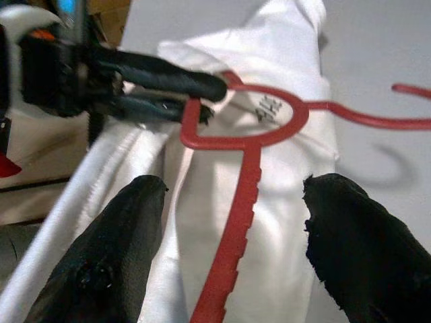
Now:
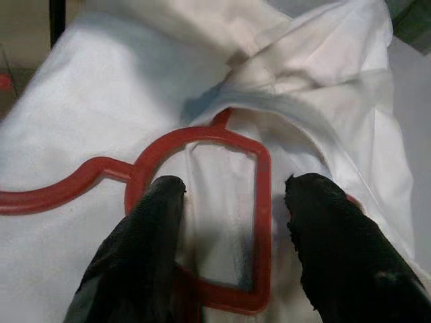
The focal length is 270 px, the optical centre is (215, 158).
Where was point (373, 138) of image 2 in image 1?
[305, 143]
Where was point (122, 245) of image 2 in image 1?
on the gripper
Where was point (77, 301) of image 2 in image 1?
on the gripper
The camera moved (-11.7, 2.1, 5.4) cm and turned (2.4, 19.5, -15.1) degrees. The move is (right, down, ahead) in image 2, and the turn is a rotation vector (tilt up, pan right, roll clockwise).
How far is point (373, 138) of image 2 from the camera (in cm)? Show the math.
Same point in image 1: (305, 143)
Lens distortion: small
With the camera's turn undone = (305, 143) rotated by (-2.4, -19.5, 15.1) degrees = (210, 166)
Parallax in x = 210 - 373 = -163 px
Pixels from centre = 210 - 215 = -5 px
Depth = (focal length × move right - pixels from centre × move ahead) / parallax = (270 × (-11.7) - (-5) × 5.4) / (-163) = (-3159 - (-27)) / (-163) = -3132 / (-163) = 19.2 cm
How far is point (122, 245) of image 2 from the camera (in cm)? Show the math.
Same point in image 1: it moves with the camera, so can't triangulate
Depth by eye ≈ 6.3 cm
